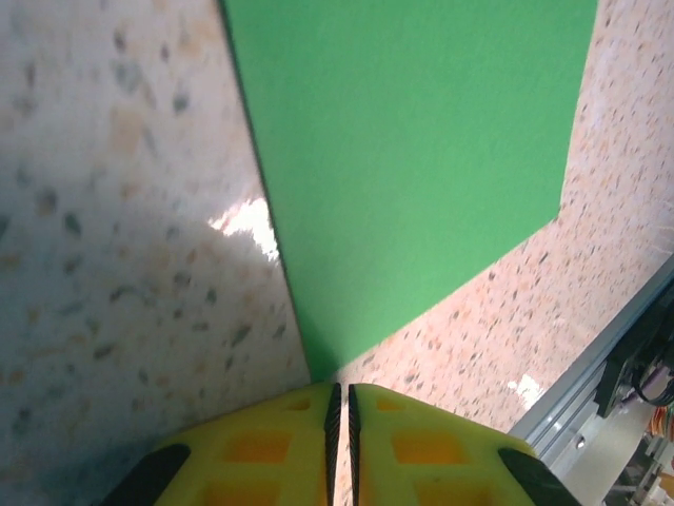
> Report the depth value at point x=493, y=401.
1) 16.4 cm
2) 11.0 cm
1)
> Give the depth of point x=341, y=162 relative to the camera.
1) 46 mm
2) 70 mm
2)
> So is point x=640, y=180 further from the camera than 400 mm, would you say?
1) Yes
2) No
2)
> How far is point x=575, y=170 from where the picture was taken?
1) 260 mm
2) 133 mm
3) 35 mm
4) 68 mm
2)
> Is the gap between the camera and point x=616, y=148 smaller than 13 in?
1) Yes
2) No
1)
